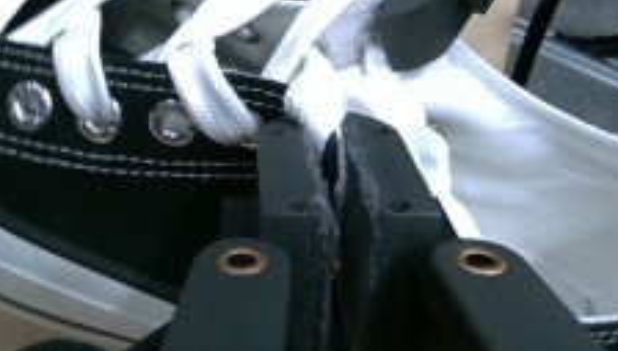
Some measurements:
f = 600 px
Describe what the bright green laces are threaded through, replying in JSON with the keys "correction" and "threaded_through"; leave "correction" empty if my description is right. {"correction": "The laces are white, not bright green.", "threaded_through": "round metal eyelets"}
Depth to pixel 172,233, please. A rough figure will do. approximately 116 mm
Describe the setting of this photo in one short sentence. It is a close-up view of a sneaker, with only small bits of the surroundings showing at the edges.
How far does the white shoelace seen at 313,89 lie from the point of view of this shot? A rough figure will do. approximately 110 mm
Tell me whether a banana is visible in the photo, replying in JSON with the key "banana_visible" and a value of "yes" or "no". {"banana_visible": "no"}
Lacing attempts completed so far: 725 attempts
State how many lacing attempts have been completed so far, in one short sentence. So far, 725 attempts have been completed.
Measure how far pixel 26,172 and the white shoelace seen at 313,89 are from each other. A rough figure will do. approximately 58 mm
